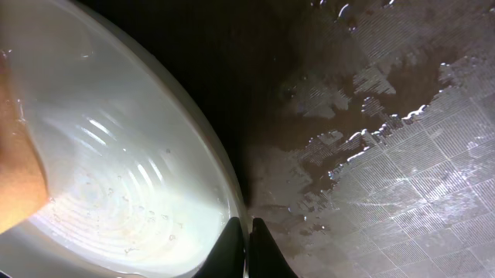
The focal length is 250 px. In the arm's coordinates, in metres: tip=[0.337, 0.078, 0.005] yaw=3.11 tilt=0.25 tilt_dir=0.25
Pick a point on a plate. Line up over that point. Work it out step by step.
Plate: pixel (117, 170)
Going straight down, the gripper lands at: (252, 207)
Gap right in the picture ≈ -0.064 m
Gap up in the picture ≈ 0.007 m
Picture right, in the arm's axes = (cos(yaw), sin(yaw)) = (cos(3.11), sin(3.11)) = (-1.000, 0.032)
Picture up, in the arm's axes = (-sin(yaw), cos(yaw)) = (-0.032, -1.000)
Move = gap right · picture right + gap up · picture up = -0.064 · (-1.000, 0.032) + 0.007 · (-0.032, -1.000) = (0.064, -0.009) m
Goal = tip + move = (0.337, 0.078) + (0.064, -0.009) = (0.401, 0.069) m
Distance to move = √(0.064² + (-0.009)²) = 0.065 m
Lined up to begin with (within 0.02 m)? 0.065 ≥ 0.02, so no
